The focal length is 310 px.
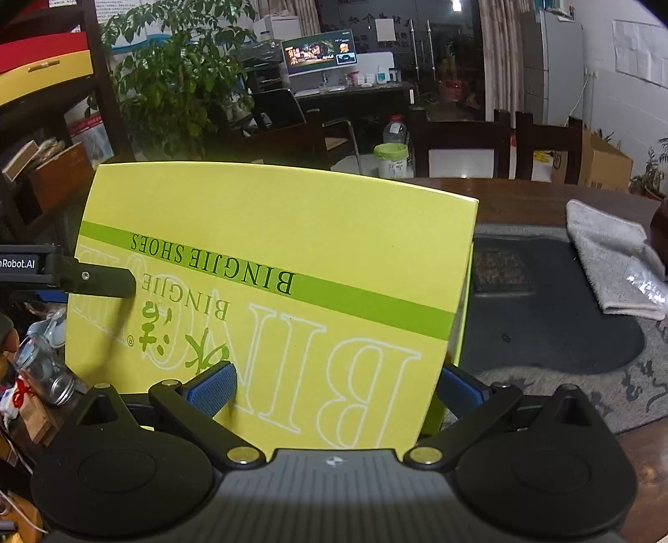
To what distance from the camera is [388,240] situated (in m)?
0.115

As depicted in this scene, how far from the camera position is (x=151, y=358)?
0.488 ft

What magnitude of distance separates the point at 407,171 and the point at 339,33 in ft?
4.534

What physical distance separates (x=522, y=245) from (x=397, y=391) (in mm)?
444

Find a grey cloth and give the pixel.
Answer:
[614,259]

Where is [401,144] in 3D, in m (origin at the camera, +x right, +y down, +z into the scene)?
(0.544, -1.126, 2.219)

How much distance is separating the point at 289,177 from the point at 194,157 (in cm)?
153.7

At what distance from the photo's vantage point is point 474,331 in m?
0.330

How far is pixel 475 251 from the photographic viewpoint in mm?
439

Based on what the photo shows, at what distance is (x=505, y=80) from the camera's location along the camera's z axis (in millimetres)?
2591

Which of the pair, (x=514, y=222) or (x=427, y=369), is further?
(x=514, y=222)

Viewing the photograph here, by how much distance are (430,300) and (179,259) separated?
0.120m

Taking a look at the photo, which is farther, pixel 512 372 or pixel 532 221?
pixel 532 221

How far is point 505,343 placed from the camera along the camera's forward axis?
1.007ft

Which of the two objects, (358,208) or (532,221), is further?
(532,221)

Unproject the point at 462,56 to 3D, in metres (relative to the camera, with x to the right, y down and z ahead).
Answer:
(1.529, -2.717, 2.649)

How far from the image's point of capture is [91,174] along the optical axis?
68.9cm

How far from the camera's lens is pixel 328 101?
219.8 cm
